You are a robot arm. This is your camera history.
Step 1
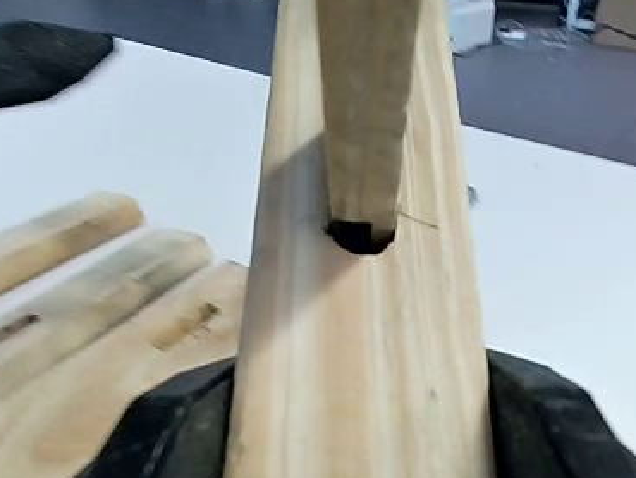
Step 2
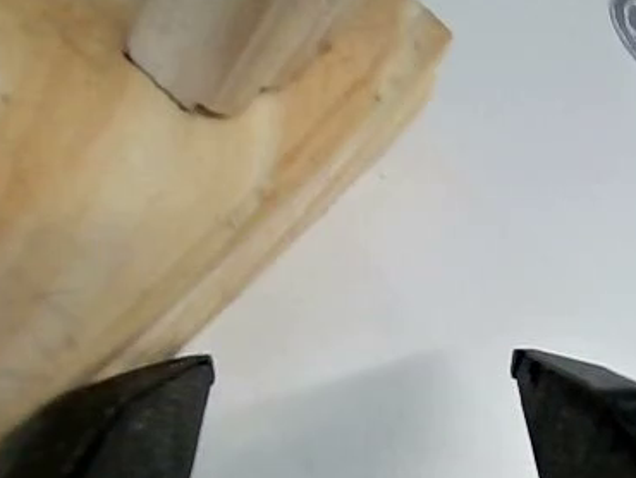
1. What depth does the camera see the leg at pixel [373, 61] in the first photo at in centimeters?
approximately 6.5 cm
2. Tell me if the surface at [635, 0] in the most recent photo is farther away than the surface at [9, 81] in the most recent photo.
yes
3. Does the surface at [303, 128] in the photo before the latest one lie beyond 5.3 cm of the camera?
yes
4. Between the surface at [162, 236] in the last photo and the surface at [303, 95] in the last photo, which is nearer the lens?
the surface at [162, 236] in the last photo
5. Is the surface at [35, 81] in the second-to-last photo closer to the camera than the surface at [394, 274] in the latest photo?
no
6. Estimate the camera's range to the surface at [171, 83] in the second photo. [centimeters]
approximately 10.9 cm
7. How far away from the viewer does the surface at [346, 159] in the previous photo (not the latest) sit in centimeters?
approximately 7.8 cm
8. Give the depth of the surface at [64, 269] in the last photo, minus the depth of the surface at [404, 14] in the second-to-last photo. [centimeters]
2.3 cm
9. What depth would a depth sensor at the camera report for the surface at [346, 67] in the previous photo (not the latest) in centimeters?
approximately 6.6 cm
